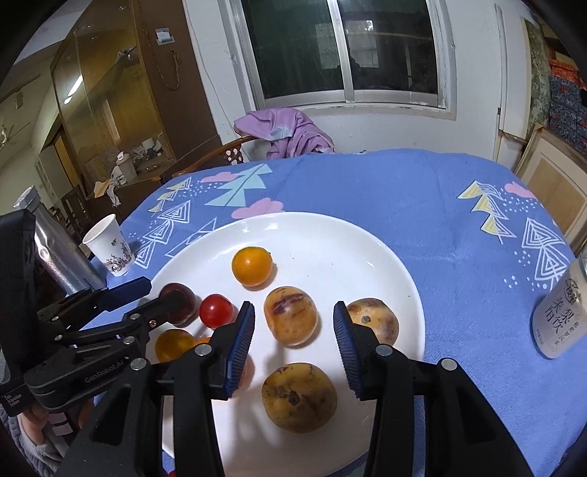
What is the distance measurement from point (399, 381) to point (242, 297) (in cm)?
17.6

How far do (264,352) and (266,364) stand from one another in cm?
1.2

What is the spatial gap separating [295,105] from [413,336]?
136.6cm

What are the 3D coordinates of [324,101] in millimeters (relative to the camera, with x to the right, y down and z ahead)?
(168, -851, 1081)

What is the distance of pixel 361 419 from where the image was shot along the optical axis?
0.110 meters

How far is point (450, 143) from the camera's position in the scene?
90.9 centimetres

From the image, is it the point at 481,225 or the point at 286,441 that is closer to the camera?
the point at 286,441

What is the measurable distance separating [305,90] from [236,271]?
1.303m

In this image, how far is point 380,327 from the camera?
13.1cm

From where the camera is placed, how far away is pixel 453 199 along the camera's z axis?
0.266 m

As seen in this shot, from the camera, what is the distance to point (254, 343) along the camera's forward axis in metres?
0.176

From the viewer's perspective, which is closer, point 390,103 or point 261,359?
point 261,359

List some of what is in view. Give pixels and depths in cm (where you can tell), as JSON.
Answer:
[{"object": "spotted orange-brown fruit", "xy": [290, 316], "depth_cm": 14.6}, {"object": "plate", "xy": [330, 249], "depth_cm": 22.3}, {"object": "drink can", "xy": [561, 319]}]

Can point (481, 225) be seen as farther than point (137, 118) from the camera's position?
No

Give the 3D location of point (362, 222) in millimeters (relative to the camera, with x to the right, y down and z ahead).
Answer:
(82, -33, 265)

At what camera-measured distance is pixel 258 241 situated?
25.2cm

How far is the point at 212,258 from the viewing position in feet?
0.805

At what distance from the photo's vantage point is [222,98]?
3.490 ft
